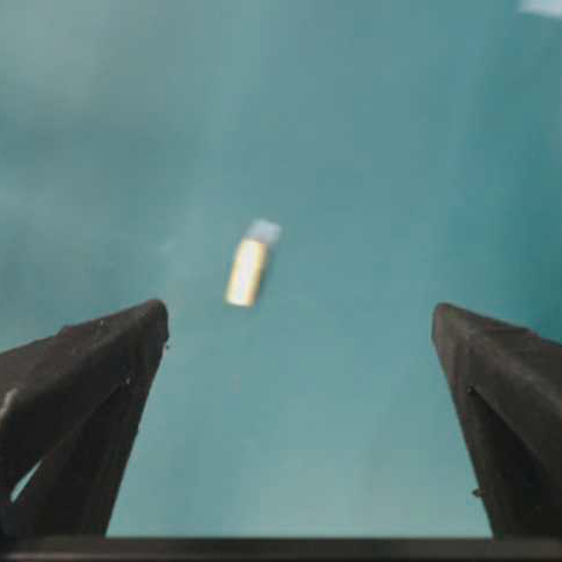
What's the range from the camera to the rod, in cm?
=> The camera is 29.6 centimeters from the rod.
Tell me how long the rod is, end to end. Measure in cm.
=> 3.6 centimeters end to end.
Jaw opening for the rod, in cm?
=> Approximately 1.2 centimeters.
